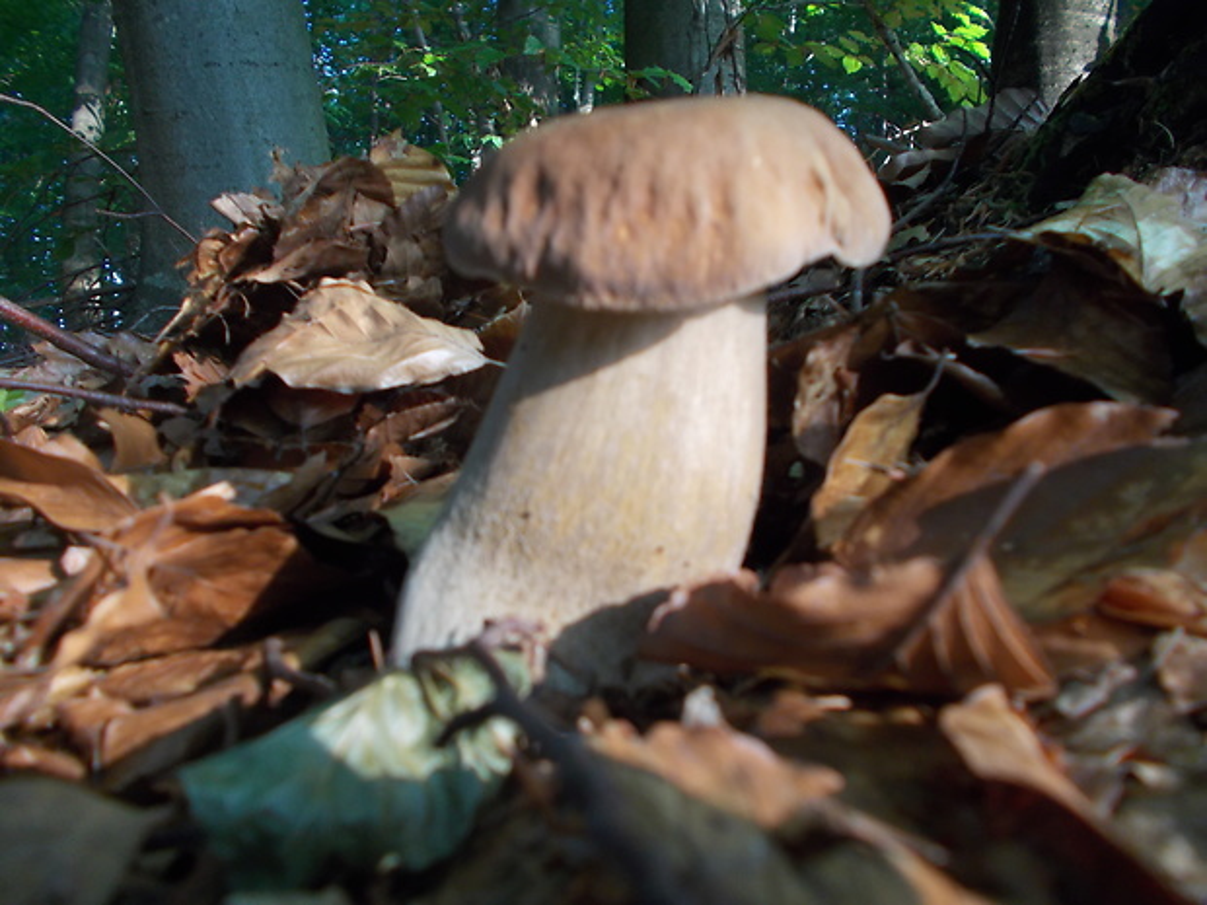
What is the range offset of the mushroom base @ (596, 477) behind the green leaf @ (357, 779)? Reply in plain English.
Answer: Behind the green leaf @ (357, 779), at a greater camera distance, sits the mushroom base @ (596, 477), by 0.041 m.
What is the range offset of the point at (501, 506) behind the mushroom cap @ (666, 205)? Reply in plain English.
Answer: Behind the mushroom cap @ (666, 205), at a greater camera distance, sits the point at (501, 506), by 0.037 m.
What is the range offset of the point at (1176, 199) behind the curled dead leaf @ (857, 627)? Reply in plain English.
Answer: Behind the curled dead leaf @ (857, 627), at a greater camera distance, sits the point at (1176, 199), by 0.102 m.
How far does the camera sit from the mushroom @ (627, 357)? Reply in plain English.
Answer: The depth of the mushroom @ (627, 357) is 0.196 m.
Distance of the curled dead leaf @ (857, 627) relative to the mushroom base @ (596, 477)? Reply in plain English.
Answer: As the crow flies, the mushroom base @ (596, 477) to the curled dead leaf @ (857, 627) is 0.062 m.
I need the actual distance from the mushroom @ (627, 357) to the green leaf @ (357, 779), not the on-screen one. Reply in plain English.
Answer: The straight-line distance between the mushroom @ (627, 357) and the green leaf @ (357, 779) is 0.091 m.
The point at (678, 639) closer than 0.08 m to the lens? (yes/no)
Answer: No.
